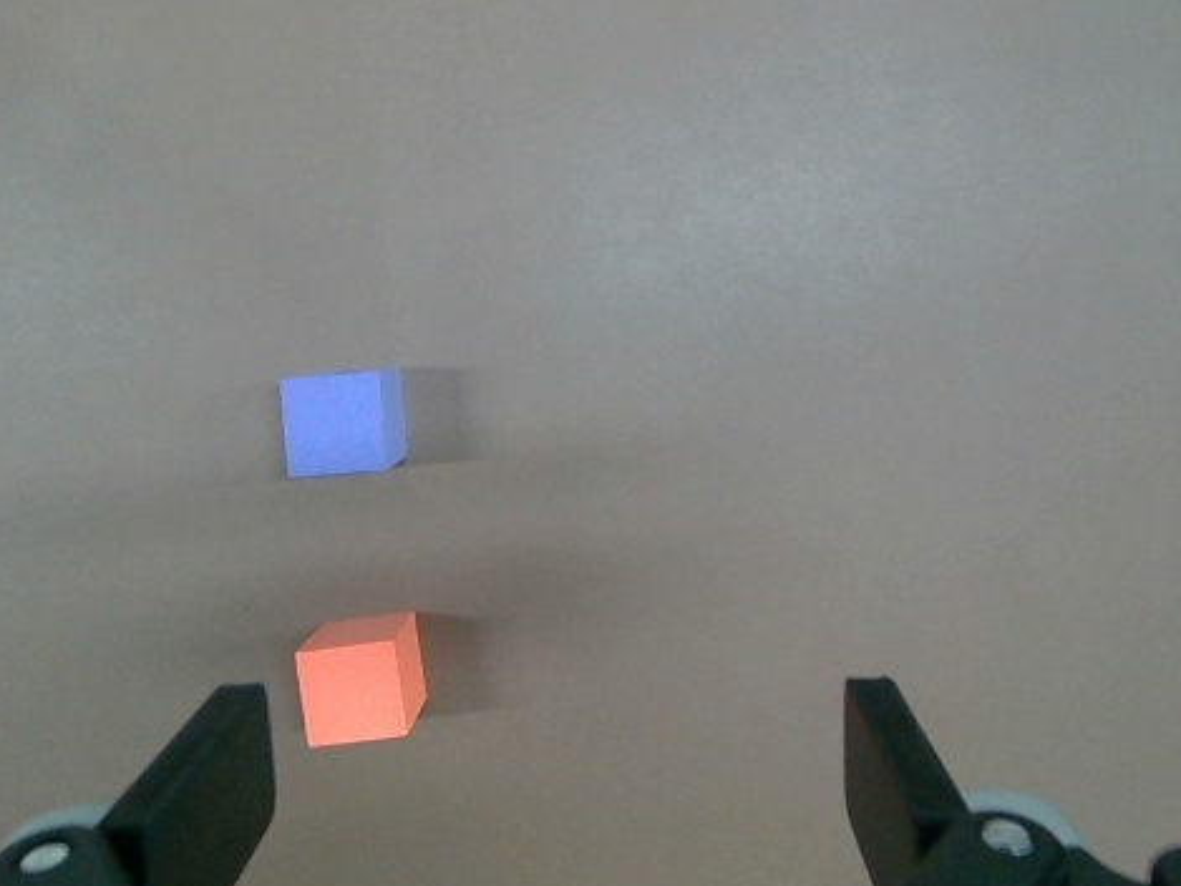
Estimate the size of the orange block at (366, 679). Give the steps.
True size ≈ 7.3 cm
Endpoints: (301, 689), (421, 671)
Size in the image = √((421 − 301)² + (689 − 671)²) = 121 px
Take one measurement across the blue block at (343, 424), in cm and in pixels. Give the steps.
True size ≈ 5.9 cm
Endpoints: (340, 374), (347, 472)
Size in the image = √((347 − 340)² + (472 − 374)²) = 98 px
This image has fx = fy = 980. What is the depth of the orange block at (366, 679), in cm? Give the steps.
Distance = focal length × true size / size in the image = 980 × 7.3 / 121 = 59.1 cm
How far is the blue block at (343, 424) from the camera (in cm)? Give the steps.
Distance = focal length × true size / size in the image = 980 × 5.9 / 98 = 59.0 cm
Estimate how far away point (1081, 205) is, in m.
0.635
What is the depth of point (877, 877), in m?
0.130
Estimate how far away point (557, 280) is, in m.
0.638
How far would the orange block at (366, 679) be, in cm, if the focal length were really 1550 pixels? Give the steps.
Distance = focal length × true size / size in the image = 1550 × 7.3 / 121 = 93.5 cm
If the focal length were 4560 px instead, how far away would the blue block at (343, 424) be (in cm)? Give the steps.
Distance = focal length × true size / size in the image = 4560 × 5.9 / 98 = 274.5 cm
